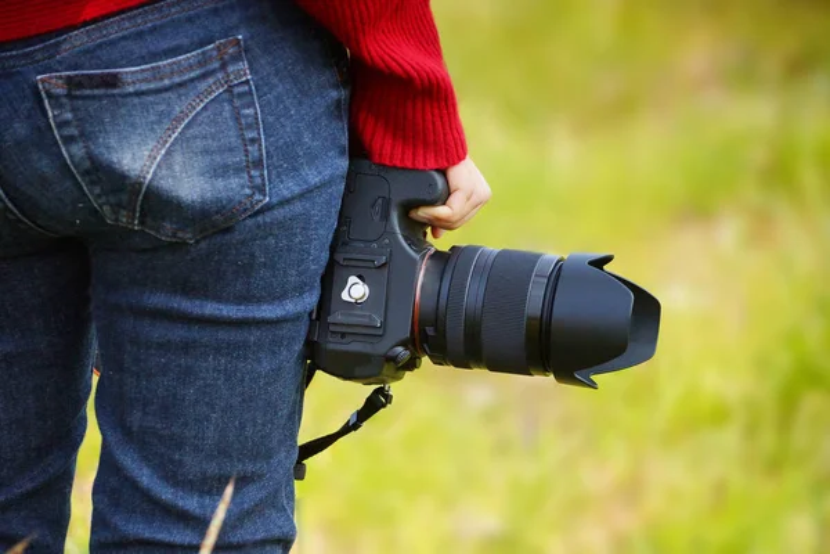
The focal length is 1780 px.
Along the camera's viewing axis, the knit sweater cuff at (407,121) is 44.9in out.
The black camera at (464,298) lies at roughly 46.7in from the camera.
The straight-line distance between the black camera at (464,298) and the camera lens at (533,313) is 1.9in.
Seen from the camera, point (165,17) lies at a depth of 41.1in.
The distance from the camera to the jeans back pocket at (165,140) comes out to 41.0in.
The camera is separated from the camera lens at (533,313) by 46.3in.
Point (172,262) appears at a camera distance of 42.0in.
